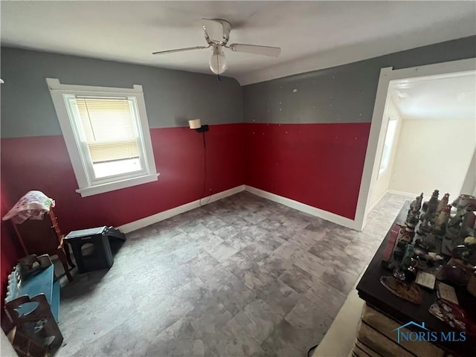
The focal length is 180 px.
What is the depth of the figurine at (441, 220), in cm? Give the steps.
Edges: (447, 204), (438, 235)
Physical size ≈ 20.8 cm
Apparent size = √((447 − 438)² + (235 − 204)²) = 32 px
Distance = focal length × physical size / apparent size = 180 × 20.8 / 32 = 117.0 cm
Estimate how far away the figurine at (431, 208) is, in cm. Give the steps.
Edges: (434, 189), (426, 222)
Physical size ≈ 24.8 cm
Apparent size = √((434 − 426)² + (222 − 189)²) = 34 px
Distance = focal length × physical size / apparent size = 180 × 24.8 / 34 = 131.3 cm
